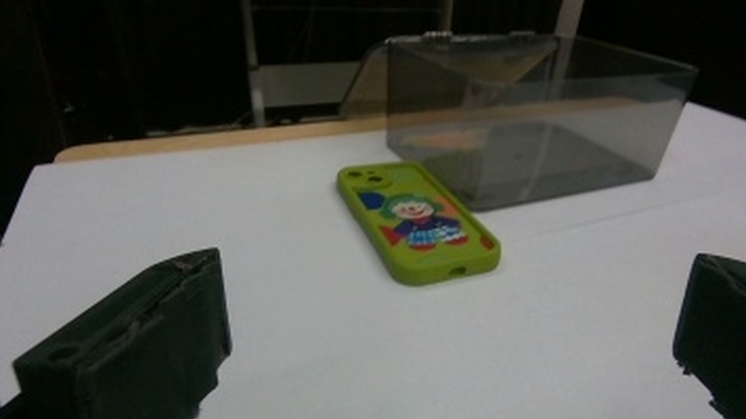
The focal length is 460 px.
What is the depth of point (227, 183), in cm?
37.2
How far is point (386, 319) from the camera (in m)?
0.250
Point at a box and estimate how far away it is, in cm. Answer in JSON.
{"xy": [533, 116], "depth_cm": 32.4}
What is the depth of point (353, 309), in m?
0.255
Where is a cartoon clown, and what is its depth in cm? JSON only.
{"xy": [428, 229], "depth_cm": 31.1}
